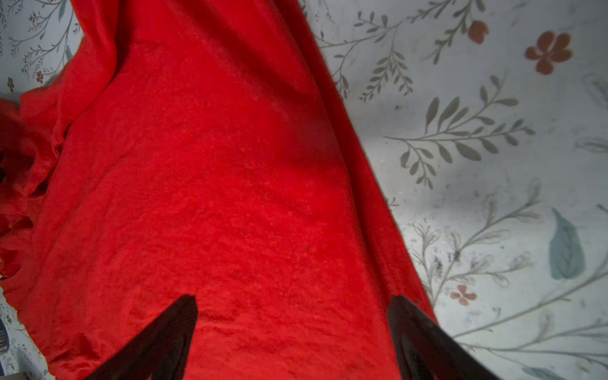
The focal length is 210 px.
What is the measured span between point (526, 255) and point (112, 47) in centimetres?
32.4

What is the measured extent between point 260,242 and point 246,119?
9.1cm

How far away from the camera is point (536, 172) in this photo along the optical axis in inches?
4.24

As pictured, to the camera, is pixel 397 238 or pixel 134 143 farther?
pixel 134 143

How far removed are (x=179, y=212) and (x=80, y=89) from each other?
0.150 meters

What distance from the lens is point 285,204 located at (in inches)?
6.26

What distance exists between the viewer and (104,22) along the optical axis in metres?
0.173

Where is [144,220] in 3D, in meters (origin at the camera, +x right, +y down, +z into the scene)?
(-0.153, 0.033, 0.218)

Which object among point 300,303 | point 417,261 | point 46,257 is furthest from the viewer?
point 46,257

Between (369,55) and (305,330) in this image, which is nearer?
(369,55)

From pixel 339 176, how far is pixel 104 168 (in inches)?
9.74

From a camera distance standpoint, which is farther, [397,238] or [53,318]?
[53,318]

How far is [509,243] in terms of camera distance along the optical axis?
0.116m

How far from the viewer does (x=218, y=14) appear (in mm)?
156

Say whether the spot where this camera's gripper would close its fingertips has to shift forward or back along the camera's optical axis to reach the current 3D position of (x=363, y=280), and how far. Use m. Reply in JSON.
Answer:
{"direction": "forward", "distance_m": 0.051}

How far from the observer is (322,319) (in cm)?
16.2

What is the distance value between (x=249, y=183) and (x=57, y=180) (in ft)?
0.864

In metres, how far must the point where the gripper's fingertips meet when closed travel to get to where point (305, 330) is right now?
0.094

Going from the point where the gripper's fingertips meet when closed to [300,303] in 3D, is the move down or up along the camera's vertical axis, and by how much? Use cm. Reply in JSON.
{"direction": "down", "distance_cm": 3.6}

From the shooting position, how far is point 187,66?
0.173 meters

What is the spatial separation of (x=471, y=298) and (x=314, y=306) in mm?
99

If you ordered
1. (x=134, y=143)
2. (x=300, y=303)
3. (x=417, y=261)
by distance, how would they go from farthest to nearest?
(x=134, y=143), (x=300, y=303), (x=417, y=261)

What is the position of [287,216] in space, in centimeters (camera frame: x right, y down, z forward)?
(-0.5, 2.2, 16.0)

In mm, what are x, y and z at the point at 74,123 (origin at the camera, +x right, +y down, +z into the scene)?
(-242, -64, 234)

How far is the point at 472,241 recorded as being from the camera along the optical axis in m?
0.122

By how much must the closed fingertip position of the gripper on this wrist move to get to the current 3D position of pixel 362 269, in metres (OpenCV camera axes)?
(0.048, 0.003, 0.051)

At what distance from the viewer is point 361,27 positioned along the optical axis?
0.416 ft
